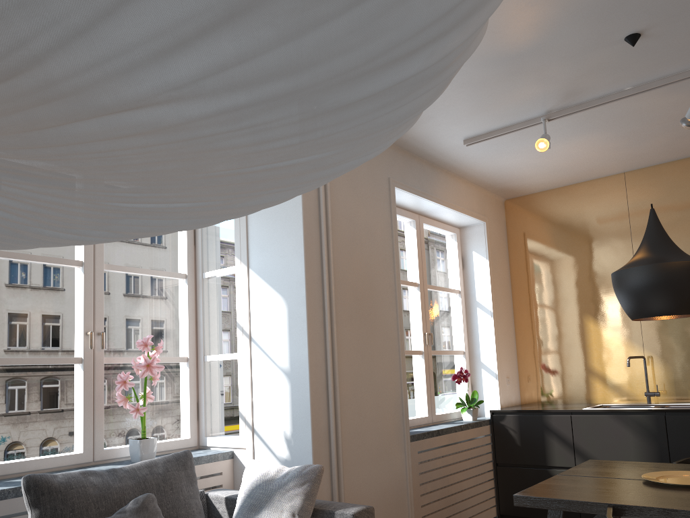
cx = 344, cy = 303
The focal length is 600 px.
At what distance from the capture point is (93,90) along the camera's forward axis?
0.48 meters

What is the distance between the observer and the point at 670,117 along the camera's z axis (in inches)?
153

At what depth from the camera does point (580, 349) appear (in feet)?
16.7

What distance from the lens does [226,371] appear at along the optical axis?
55.5 meters

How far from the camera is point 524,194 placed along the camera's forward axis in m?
5.47

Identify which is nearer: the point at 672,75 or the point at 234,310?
the point at 672,75

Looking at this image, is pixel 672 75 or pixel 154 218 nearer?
pixel 154 218

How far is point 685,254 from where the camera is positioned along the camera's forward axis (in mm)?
2662

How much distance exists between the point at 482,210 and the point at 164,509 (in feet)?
12.1

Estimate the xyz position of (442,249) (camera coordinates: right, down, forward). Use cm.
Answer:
(896, -496, 5486)

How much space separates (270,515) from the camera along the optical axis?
2.55 meters

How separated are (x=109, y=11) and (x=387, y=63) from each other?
256 mm

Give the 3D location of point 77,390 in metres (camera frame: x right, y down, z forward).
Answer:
(-13.81, 4.49, 30.81)

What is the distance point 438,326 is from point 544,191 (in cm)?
4816

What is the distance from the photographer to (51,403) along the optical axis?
46909mm

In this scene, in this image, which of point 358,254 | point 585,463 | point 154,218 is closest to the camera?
point 154,218

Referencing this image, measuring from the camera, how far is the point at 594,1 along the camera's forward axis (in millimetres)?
2605

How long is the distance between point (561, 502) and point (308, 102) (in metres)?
2.29

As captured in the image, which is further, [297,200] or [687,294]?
[297,200]

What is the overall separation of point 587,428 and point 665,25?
271 cm

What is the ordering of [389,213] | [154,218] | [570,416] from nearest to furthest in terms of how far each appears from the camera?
[154,218] → [389,213] → [570,416]

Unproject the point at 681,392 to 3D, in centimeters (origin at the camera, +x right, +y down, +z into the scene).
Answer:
(260, 69, 460)

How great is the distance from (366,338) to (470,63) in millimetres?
1645
